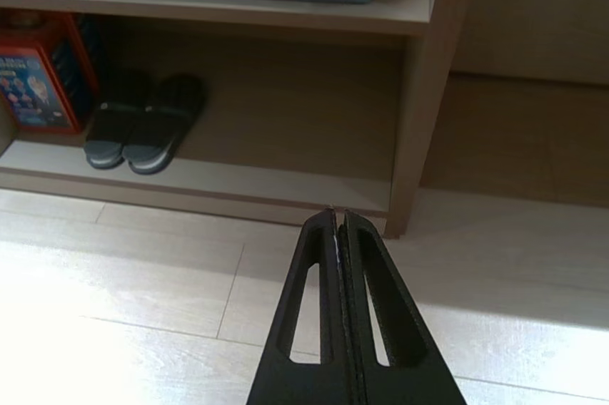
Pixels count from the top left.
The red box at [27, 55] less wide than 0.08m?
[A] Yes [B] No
B

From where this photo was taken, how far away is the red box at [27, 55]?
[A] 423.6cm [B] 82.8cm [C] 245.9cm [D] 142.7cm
B

